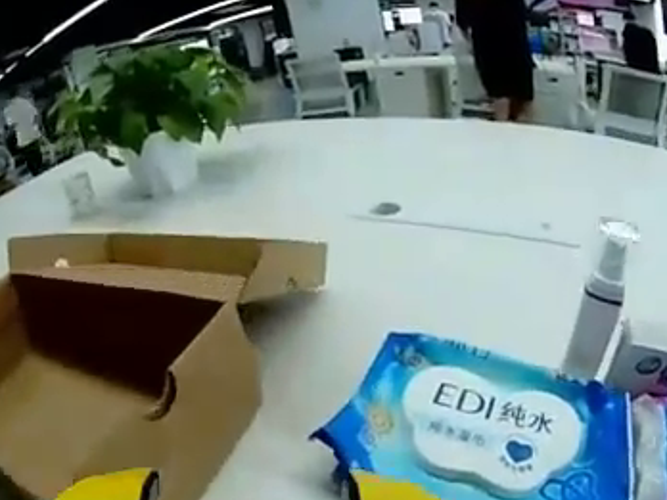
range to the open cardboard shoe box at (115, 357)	0.306 metres.
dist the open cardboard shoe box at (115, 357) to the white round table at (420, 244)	0.333 metres.
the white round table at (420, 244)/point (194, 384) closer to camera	Point (194, 384).
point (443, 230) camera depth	0.469 metres.
